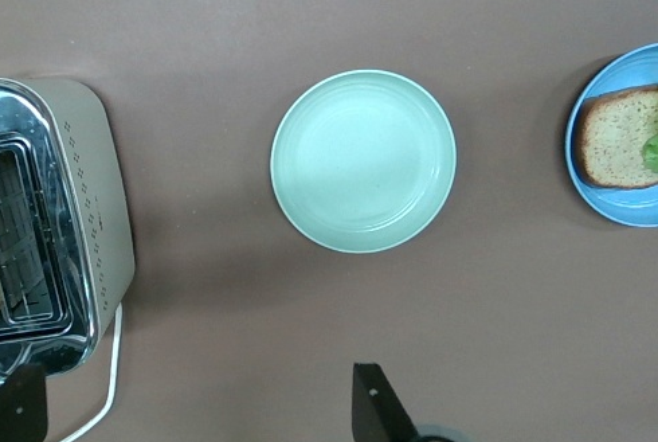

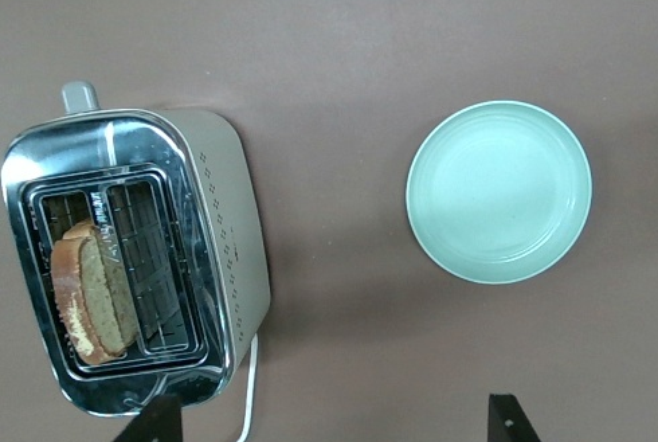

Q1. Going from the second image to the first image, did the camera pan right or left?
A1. right

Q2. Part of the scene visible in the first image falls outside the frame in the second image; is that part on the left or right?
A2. right

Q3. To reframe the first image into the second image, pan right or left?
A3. left

